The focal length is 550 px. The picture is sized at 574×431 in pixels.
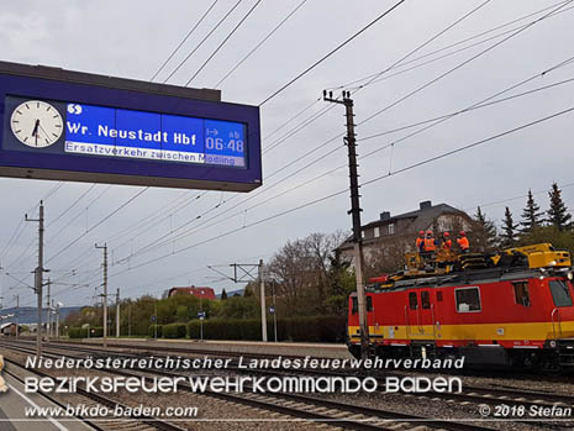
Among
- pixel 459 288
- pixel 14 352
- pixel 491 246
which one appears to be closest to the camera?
pixel 459 288

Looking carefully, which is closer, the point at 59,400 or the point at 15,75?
the point at 15,75

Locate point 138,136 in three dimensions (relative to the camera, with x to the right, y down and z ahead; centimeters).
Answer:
(-267, -142, 995)

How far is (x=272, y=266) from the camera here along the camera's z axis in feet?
188

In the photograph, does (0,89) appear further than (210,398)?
No

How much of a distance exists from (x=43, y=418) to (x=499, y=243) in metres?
35.6

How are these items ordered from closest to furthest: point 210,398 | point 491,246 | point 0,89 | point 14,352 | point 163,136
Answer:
1. point 0,89
2. point 163,136
3. point 210,398
4. point 491,246
5. point 14,352

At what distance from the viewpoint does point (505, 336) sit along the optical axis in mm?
16505

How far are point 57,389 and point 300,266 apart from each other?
125 ft

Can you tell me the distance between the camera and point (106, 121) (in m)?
9.70

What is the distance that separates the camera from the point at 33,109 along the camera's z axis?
356 inches

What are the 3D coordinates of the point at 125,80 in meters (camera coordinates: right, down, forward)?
(-2.96, -2.46, 10.10)

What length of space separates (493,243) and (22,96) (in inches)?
1493

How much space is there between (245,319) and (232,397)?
118 ft

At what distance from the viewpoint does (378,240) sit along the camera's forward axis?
157 feet

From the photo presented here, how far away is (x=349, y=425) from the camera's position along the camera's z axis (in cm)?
1008

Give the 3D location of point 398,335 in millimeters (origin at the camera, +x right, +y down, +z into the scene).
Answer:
(4069, 4386, 20257)

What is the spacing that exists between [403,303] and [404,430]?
10610mm

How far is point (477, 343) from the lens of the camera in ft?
56.6

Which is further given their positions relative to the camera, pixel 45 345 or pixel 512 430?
pixel 45 345

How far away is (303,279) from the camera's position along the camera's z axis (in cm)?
5323

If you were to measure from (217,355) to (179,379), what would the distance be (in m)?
14.6

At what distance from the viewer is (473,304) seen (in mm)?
17517
